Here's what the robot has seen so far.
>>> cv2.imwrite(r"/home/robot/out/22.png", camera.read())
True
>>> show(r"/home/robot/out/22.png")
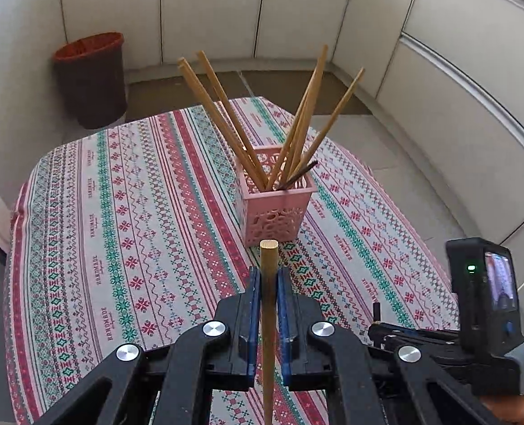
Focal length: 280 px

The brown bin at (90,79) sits 0.693 m from the camera.
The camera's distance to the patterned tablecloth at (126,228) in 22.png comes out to 0.341 m.
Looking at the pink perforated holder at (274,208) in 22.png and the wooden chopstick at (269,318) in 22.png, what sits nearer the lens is the wooden chopstick.
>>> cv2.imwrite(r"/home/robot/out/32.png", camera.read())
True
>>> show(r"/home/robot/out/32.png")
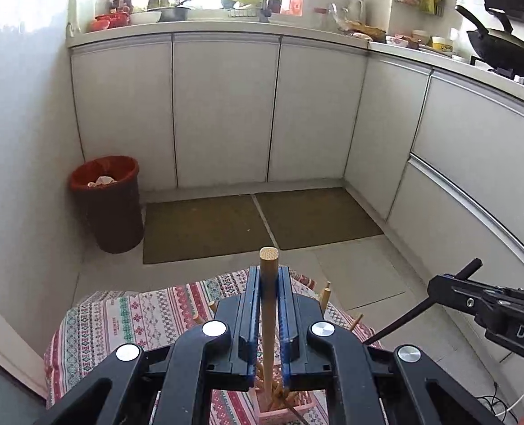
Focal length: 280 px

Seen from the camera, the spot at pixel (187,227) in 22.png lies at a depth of 0.355 m.
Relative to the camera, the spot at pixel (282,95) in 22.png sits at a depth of 1.083 m.
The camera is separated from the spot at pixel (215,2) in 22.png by 0.846 m.
